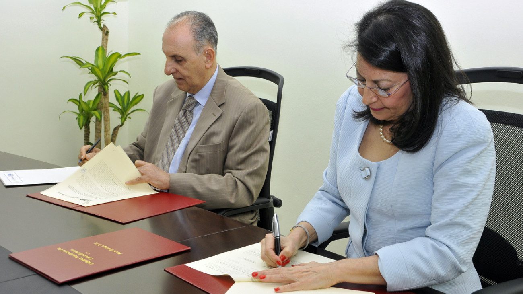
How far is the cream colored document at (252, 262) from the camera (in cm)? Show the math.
Edges: (185, 264), (334, 260)
True size ≈ 34.1 cm
Size in the image = √((334 - 185)² + (264 - 260)²) = 149 px
Focal length ≈ 430 px
Distance = focal length × true size / size in the image = 430 × 34.1 / 149 = 98.4 cm
